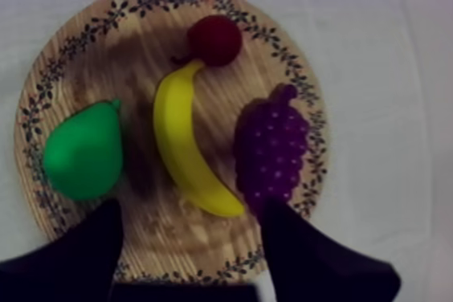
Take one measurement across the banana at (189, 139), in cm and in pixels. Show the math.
Physical size ≈ 12.3 cm
Endpoints: (171, 72), (210, 212)
Size in the image = √((210 - 171)² + (212 - 72)²) = 145 px
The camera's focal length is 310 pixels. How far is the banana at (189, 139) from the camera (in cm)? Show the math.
Distance = focal length · physical size / size in the image = 310 · 12.3 / 145 = 26.3 cm
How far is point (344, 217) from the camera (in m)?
0.341
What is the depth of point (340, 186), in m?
0.336
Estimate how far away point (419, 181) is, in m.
0.382
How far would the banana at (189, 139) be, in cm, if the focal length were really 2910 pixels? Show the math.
Distance = focal length · physical size / size in the image = 2910 · 12.3 / 145 = 246.8 cm
